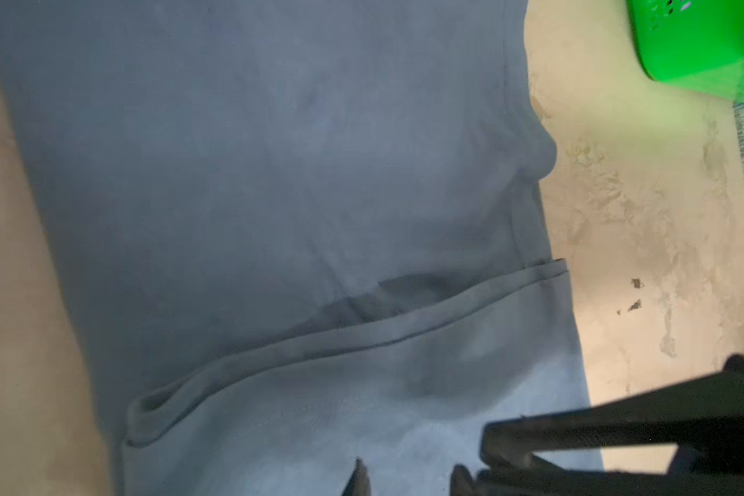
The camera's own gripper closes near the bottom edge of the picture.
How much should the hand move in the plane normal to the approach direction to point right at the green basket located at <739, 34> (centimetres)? It's 25.6 cm right and 12.1 cm up.
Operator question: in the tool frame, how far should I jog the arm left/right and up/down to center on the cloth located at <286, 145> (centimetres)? The gripper should go 4.7 cm left and 6.8 cm up.
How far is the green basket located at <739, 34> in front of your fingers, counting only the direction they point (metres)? Roughly 0.255 m ahead of the tips.
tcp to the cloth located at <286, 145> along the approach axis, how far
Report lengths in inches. It's 3.5 in.
